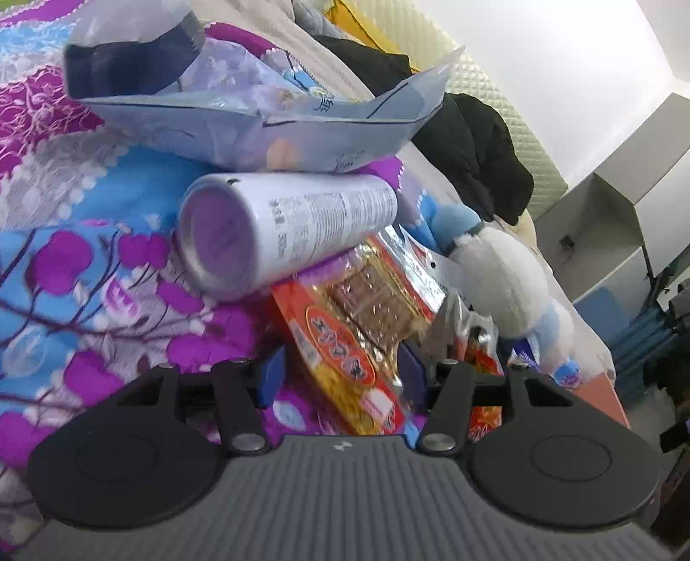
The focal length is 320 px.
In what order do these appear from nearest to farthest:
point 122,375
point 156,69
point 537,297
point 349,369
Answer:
point 122,375 → point 156,69 → point 349,369 → point 537,297

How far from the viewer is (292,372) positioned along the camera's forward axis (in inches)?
5.77

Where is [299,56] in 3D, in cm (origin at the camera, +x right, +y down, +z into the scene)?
(-6.4, -30.2, 38.0)

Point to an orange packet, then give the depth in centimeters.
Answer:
(345, 362), 17.2 centimeters

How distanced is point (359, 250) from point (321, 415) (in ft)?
0.43

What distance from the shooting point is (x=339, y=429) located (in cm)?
14.2

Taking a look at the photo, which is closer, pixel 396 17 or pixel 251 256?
pixel 251 256

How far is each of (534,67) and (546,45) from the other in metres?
0.19

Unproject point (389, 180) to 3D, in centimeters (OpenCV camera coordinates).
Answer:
(4.4, -9.3, 31.9)

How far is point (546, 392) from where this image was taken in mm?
77

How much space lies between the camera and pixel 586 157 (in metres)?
1.62

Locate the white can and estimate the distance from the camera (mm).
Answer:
(280, 233), 138 mm

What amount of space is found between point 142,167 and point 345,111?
15.8cm

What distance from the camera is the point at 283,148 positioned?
158 millimetres

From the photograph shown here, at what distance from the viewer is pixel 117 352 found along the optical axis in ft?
0.30

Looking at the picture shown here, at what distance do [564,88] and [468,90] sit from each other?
69.0cm

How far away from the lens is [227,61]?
0.21 metres

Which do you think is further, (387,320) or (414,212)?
(414,212)

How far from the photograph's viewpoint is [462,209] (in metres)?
0.37
